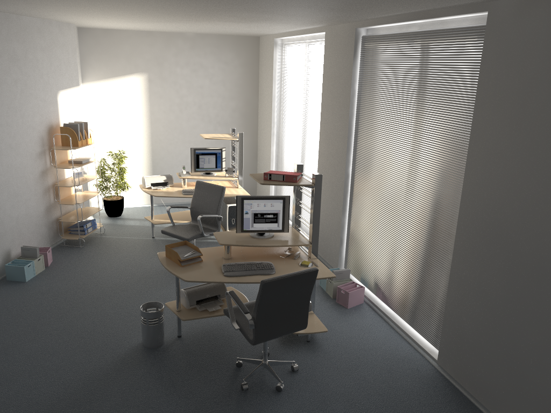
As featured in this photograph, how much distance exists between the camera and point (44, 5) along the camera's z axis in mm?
4471

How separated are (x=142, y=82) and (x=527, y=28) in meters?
6.35

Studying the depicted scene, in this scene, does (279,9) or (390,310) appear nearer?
(279,9)

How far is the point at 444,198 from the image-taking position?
161 inches

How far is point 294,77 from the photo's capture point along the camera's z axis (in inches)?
283

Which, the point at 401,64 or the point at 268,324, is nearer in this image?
the point at 268,324

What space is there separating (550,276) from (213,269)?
8.65 ft

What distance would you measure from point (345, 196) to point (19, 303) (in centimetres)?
382

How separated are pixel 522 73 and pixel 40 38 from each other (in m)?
5.60

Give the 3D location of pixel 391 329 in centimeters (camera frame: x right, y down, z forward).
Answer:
(117, 124, 480)

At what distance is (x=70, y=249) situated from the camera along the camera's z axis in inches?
258

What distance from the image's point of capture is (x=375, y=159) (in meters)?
5.12

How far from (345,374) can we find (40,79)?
5.16m

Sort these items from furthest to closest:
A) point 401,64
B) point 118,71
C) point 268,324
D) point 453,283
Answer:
point 118,71 > point 401,64 > point 453,283 > point 268,324

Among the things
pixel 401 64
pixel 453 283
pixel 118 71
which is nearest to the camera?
pixel 453 283

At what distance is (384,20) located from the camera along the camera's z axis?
4665mm

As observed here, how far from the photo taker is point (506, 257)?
339 centimetres

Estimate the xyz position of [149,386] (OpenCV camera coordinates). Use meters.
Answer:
(-1.01, 1.45, 3.84)

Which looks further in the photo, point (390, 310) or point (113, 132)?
point (113, 132)

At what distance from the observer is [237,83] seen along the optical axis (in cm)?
856

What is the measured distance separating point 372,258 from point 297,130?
9.64 feet

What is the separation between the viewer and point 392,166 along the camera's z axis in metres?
4.83

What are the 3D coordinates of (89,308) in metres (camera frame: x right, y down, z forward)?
(-1.96, 1.08, 5.01)
